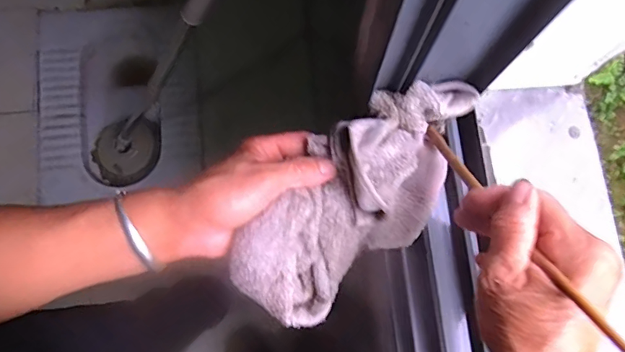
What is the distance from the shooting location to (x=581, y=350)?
0.223 m

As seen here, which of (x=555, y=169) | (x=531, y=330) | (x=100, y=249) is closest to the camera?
(x=531, y=330)

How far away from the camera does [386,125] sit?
1.075 ft

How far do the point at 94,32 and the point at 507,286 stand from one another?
1425mm

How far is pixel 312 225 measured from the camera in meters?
0.333

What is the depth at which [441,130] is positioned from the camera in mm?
379

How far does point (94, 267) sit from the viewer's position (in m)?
0.313

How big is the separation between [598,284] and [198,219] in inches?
9.06

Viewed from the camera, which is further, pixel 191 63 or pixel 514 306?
pixel 191 63

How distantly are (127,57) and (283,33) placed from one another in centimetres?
47.5

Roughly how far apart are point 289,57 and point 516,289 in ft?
4.203

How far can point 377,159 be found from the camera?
12.63 inches

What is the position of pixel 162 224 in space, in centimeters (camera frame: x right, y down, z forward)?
(-9.9, 3.2, 31.0)

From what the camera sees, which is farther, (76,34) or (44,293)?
(76,34)

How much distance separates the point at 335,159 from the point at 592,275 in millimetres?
171

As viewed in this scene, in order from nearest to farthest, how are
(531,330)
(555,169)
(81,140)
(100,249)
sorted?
(531,330) → (100,249) → (555,169) → (81,140)

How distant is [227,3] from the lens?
1.343 meters

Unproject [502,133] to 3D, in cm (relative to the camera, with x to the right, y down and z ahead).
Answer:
(16.0, -3.5, 39.5)

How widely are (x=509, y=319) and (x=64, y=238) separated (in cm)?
26.5

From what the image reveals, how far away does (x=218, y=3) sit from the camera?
4.379ft

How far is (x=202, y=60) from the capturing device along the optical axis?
133.2cm

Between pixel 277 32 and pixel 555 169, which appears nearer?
pixel 555 169

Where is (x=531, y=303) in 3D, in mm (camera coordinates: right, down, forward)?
(107, 62, 229)
